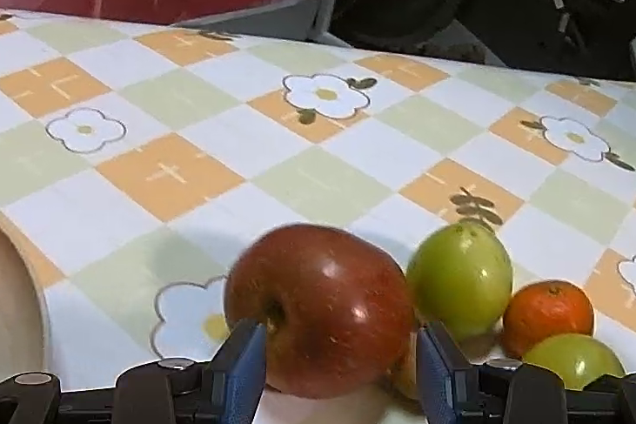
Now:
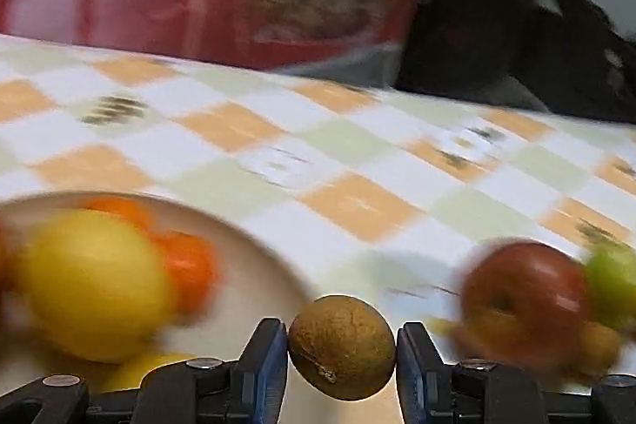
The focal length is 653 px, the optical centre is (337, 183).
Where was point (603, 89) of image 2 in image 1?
[554, 36]
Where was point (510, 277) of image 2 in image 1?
[278, 277]
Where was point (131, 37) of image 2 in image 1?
out of view
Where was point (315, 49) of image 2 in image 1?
out of view
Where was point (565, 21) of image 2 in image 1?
out of view
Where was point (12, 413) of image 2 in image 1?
on the gripper
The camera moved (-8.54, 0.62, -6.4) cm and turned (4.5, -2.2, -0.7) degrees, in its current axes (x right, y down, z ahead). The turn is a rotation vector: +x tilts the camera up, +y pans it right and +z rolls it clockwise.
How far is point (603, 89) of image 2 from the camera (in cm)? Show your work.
Same point in image 1: (554, 36)
Lens distortion: too large to triangulate
Depth by eye ≈ 127.4 cm
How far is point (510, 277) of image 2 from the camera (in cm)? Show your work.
Same point in image 1: (278, 277)
Lens distortion: small
With the camera's turn undone = (278, 277) rotated by (-4.5, 2.2, 0.7) degrees = (301, 329)
Disparity in x = 301 - 510 = -209 px
Pixels from centre = 301 - 337 = -36 px
Depth = (focal length · move right - pixels from centre · move ahead) / disparity = (653 · (-8.54) - (-36) · (-6.4)) / (-209) = (-5576.62 - 230.4) / (-209) = -5807.02 / (-209) = 27.8 cm
